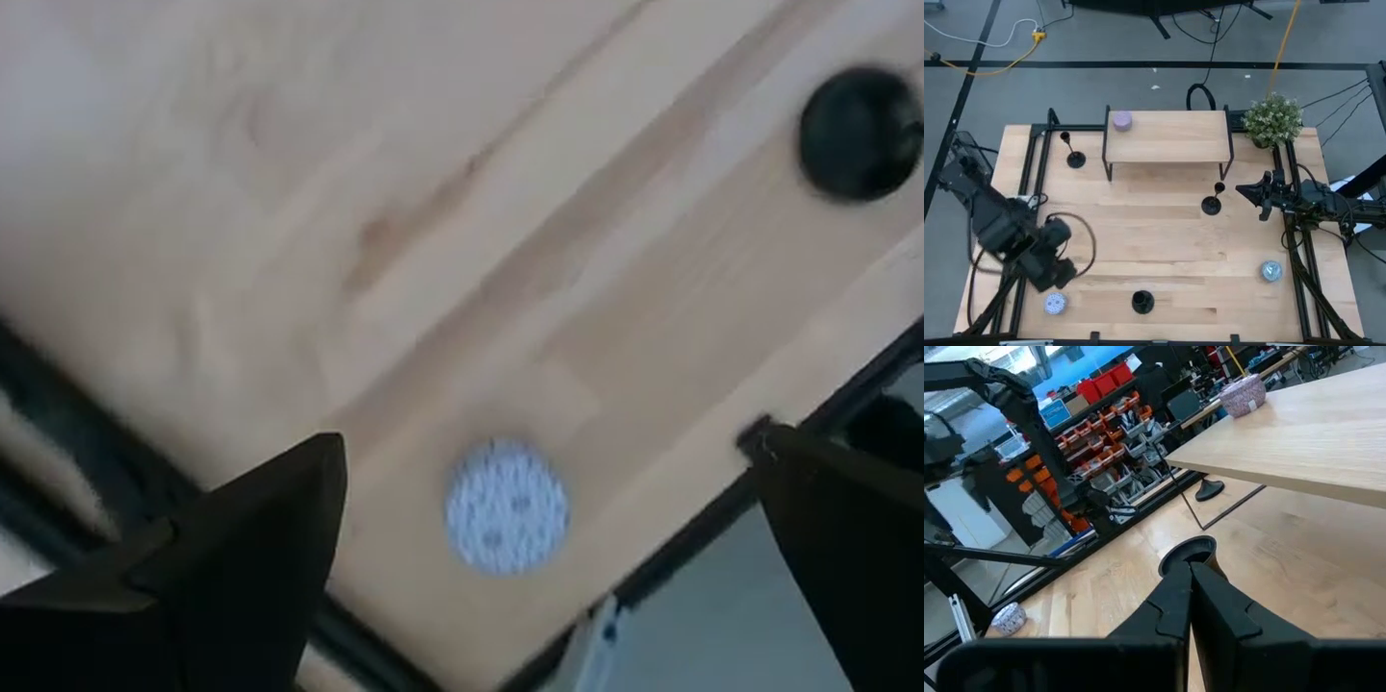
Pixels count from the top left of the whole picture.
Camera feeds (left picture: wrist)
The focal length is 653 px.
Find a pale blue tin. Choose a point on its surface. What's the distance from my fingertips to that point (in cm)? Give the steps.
Where the fingertips would meet: pixel (546, 451), depth ≈ 11.0 cm
Pale blue tin: pixel (505, 510), depth ≈ 32.6 cm
Forward = object depth - fingertip depth = 32.6 - 11.0 = 21.6 cm
Right of the fingertips ≈ 0.0 cm
Down from the fingertips ≈ 6.7 cm
Total distance = sqrt(forward^2 + right^2 + down^2) = sqrt(21.6^2 + 0.0^2 + 6.7^2) = 22.6 cm
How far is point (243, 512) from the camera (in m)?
0.075
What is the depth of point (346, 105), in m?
0.306
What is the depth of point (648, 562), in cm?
38.2
